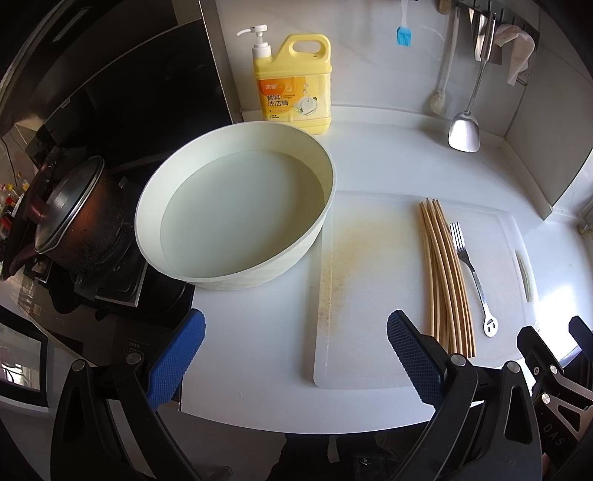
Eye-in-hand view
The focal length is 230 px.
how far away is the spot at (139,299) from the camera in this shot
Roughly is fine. around 11 inches
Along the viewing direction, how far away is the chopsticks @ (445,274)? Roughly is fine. around 10 inches
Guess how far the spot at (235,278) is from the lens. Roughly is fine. around 8 inches
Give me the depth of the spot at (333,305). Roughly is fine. around 10 inches
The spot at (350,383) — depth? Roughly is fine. around 8 inches
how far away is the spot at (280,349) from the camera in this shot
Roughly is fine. around 10 inches
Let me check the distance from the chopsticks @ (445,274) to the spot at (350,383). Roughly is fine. around 7 inches
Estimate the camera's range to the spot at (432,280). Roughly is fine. around 10 inches
